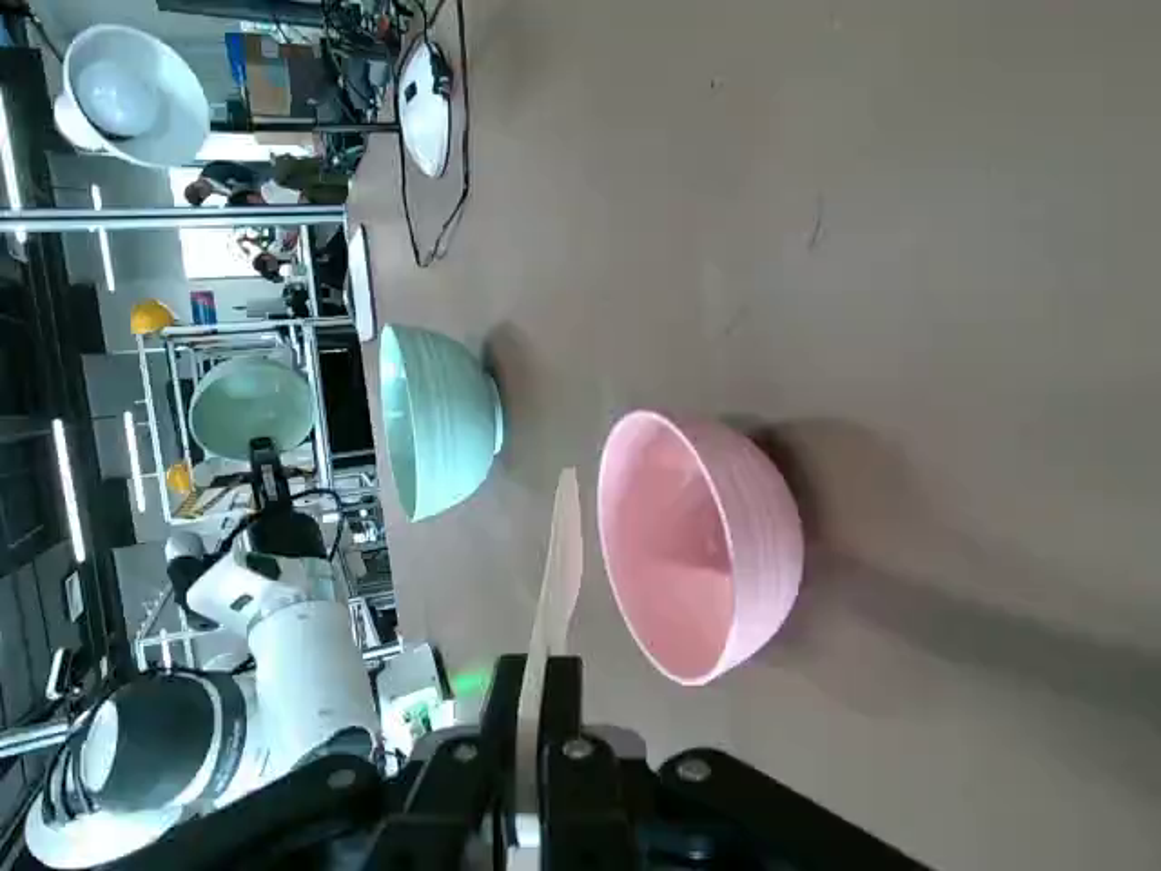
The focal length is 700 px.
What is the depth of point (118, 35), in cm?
62.1
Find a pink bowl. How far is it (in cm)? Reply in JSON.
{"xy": [699, 525], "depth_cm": 35.1}
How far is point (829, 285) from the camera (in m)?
0.270
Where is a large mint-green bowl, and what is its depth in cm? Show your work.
Location: (441, 400)
Opposite edges: (431, 332), (454, 505)
Size in pixels = √((454 − 431)² + (505 − 332)²) = 175 px
True size ≈ 16.7 cm
Depth = focal length × true size / size in pixels = 700 × 16.7 / 175 = 66.8 cm
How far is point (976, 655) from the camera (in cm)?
22.9
